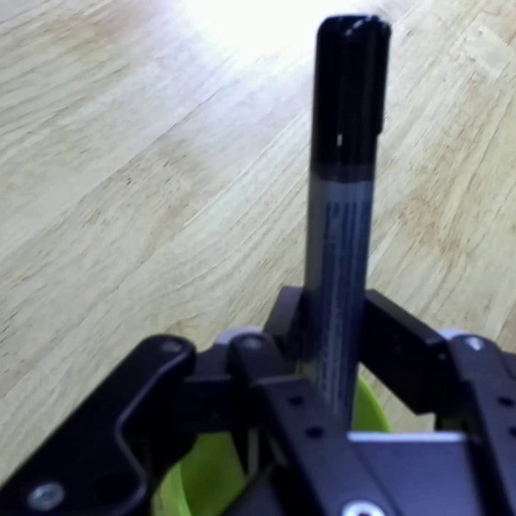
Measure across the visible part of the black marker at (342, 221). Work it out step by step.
Actual size ≈ 1.8 cm
Endpoints: (307, 218), (371, 224)
Apparent size = √((371 − 307)² + (224 − 218)²) = 64 px
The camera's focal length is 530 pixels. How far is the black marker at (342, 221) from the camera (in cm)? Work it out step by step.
Distance = focal length × actual size / apparent size = 530 × 1.8 / 64 = 14.9 cm
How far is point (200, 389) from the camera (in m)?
0.109
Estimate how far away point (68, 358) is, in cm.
26.5
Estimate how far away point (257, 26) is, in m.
0.406
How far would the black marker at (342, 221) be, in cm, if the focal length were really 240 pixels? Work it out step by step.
Distance = focal length × actual size / apparent size = 240 × 1.8 / 64 = 6.8 cm
